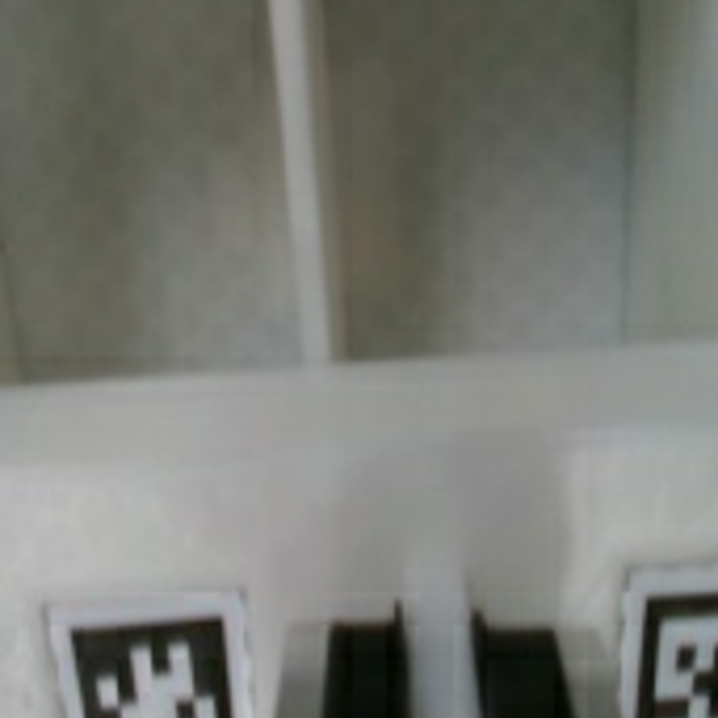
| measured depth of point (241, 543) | 7.1 cm. |
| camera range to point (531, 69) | 12.2 cm. |
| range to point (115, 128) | 12.5 cm. |
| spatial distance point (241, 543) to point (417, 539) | 1.9 cm. |
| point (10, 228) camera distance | 13.0 cm. |
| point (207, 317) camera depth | 13.4 cm. |
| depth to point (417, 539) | 7.0 cm. |
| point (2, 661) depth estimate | 7.6 cm. |
